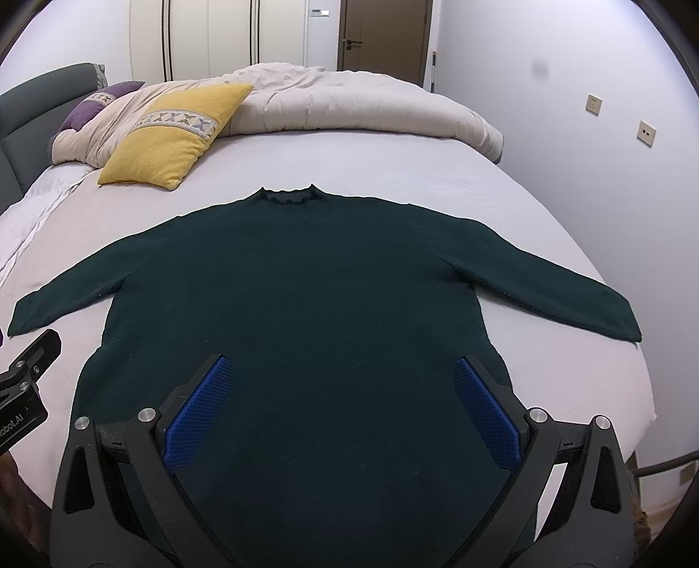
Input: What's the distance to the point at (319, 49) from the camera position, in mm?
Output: 1854
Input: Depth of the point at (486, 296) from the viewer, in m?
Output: 0.322
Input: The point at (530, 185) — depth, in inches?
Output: 48.2
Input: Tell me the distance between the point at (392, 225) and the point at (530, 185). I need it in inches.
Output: 54.4
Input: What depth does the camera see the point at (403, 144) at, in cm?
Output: 69.3
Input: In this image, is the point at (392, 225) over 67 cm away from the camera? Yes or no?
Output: No.
